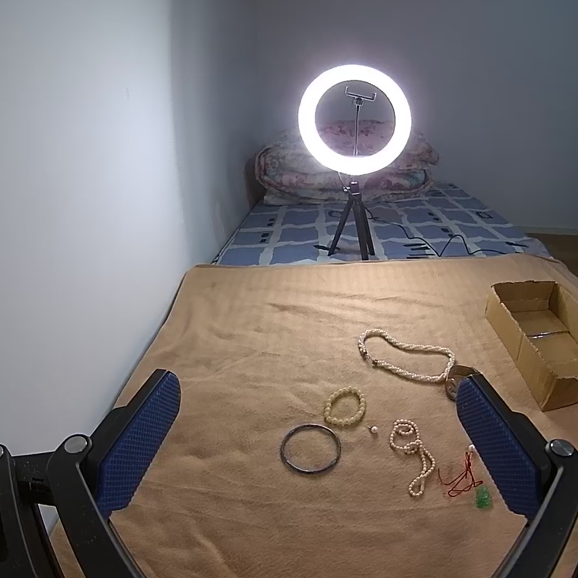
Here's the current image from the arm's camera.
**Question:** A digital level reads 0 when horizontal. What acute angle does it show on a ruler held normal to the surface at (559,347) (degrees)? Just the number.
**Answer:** 90

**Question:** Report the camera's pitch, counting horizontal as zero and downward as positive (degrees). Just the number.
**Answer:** 29

